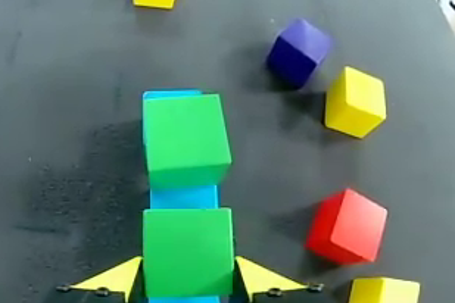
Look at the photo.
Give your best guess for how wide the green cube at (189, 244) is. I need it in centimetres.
Probably around 3.0 centimetres.
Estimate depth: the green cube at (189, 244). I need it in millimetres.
Approximately 99 millimetres.
